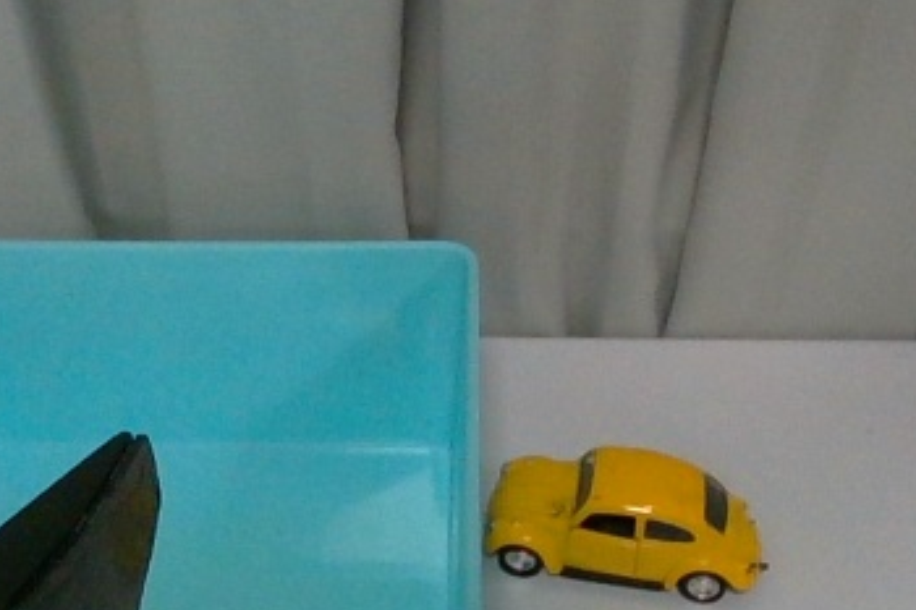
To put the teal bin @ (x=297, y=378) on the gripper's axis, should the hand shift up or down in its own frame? Move the gripper down.
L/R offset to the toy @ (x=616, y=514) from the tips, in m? 0.046 m to the right, more or less.
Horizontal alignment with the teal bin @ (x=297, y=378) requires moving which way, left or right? That's left.
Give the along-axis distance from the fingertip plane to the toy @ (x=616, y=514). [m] The toy @ (x=616, y=514): 0.203 m.
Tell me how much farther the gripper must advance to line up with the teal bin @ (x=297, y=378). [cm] 27.4 cm ahead.
